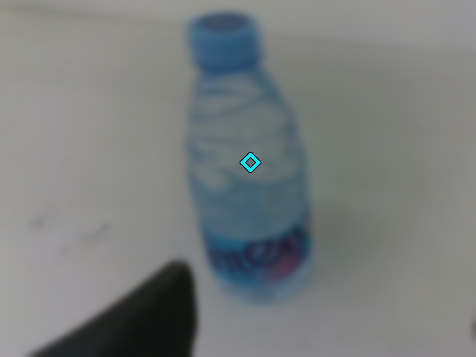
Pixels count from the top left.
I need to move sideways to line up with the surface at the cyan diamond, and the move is 3 cm left.
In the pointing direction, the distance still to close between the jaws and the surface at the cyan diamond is 11 cm.
